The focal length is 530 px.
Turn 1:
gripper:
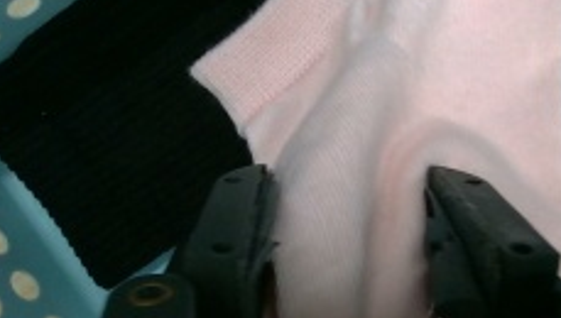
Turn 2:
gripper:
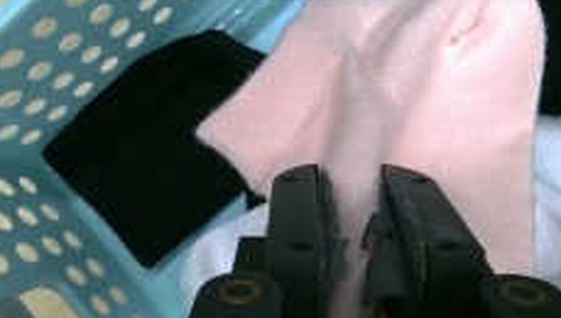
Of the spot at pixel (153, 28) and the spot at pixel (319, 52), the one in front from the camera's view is the spot at pixel (319, 52).
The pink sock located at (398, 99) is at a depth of 119 mm.
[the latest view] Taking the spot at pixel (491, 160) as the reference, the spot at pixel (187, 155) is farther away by 116 mm.
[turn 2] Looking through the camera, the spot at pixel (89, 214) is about 242 mm away.
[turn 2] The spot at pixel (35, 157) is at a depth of 236 mm.
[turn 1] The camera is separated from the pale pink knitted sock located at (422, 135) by 99 mm.
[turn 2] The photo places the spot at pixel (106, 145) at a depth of 235 mm.
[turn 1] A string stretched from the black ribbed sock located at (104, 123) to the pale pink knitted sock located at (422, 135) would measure 95 mm.
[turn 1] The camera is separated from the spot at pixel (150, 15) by 151 mm.
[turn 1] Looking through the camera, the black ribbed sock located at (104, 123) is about 155 mm away.
